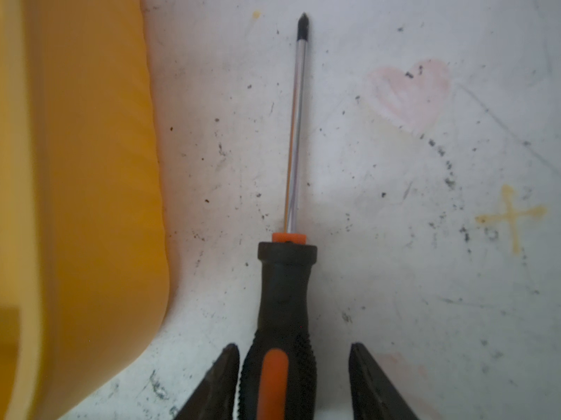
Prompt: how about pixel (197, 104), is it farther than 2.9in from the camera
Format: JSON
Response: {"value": true}

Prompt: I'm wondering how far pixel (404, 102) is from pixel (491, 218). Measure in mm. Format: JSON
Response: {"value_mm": 61}

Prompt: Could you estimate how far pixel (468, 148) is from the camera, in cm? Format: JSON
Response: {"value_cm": 10}

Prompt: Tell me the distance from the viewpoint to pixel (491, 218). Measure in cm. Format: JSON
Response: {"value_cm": 9}

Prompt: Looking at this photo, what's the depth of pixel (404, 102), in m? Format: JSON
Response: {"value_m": 0.11}

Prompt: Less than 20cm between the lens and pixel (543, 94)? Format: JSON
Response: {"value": true}

